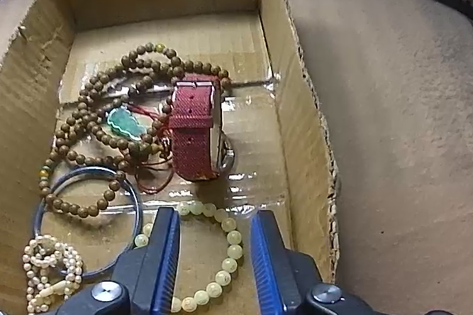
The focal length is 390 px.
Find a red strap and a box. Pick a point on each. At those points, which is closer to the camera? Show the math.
Red strap: pixel (190, 121), depth ≈ 18.5 cm
Box: pixel (214, 2), depth ≈ 29.7 cm
Comparison: 18.5 < 29.7
Closer: red strap
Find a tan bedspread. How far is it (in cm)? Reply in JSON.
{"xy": [445, 221], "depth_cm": 19.7}
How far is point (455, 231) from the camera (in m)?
0.192
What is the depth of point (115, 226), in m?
0.215
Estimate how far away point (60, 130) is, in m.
0.245
